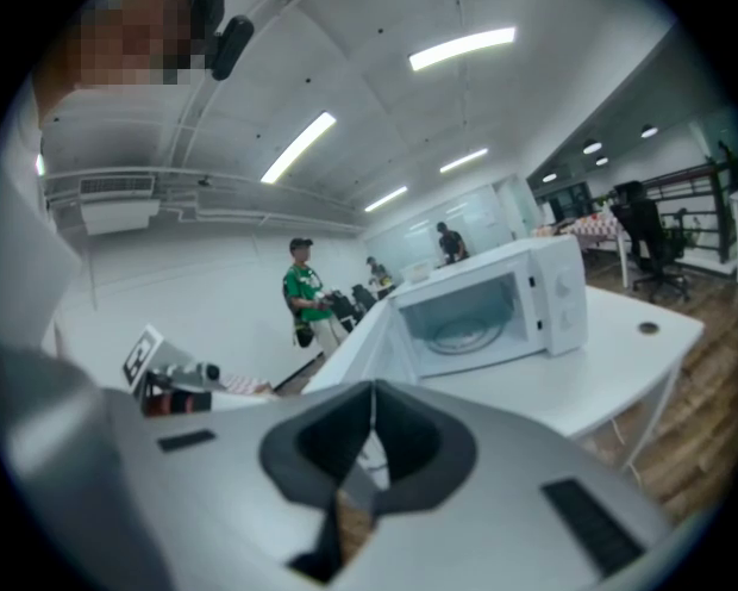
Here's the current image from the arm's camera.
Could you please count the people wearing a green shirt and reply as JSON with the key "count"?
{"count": 1}
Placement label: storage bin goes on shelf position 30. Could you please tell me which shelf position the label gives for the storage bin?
The label gives shelf position 30 for the storage bin.
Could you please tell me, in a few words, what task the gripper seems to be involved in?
Using or loading an open microwave
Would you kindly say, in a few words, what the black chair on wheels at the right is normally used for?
Sitting at a desk
the depth at pixel (294, 384)? I need it in m. Digits only.
2.68
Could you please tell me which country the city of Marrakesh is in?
Morocco
